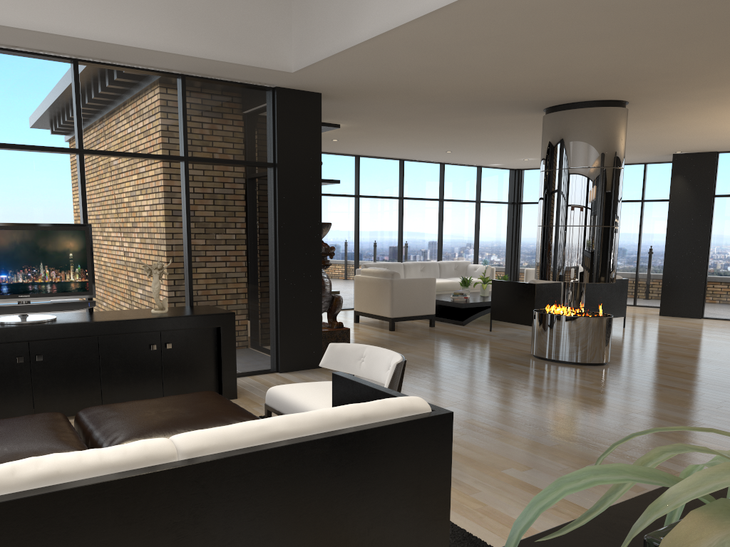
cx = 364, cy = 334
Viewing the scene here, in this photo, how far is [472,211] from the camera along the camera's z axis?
12837mm

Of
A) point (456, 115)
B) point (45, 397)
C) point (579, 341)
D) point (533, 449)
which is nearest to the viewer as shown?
point (533, 449)

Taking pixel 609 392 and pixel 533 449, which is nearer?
pixel 533 449

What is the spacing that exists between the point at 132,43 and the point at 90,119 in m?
0.83

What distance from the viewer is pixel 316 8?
194 inches

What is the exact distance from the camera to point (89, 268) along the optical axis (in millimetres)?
4820

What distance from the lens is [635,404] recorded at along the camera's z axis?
5.25 m

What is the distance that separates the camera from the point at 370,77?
5.50 metres

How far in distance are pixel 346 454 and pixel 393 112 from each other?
18.9 ft

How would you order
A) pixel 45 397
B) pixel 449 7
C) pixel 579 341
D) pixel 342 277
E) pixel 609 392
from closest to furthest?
pixel 449 7, pixel 45 397, pixel 609 392, pixel 579 341, pixel 342 277

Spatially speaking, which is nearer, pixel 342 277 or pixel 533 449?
pixel 533 449

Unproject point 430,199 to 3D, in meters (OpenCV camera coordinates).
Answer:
(1.27, -2.60, 12.13)

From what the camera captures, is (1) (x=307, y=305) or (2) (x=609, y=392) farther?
(1) (x=307, y=305)

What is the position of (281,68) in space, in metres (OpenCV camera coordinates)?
(-0.70, -2.23, 5.28)

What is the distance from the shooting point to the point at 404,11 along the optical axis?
4.04 metres

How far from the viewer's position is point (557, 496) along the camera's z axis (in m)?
0.42

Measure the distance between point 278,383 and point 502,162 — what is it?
805 cm

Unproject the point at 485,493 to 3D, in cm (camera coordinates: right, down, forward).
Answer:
(66, 87, 345)

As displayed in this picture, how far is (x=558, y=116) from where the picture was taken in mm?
6594

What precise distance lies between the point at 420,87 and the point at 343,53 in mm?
1312

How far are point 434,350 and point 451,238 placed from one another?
552cm

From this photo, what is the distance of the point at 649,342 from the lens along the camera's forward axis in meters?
8.29

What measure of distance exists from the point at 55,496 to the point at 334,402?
1527 mm
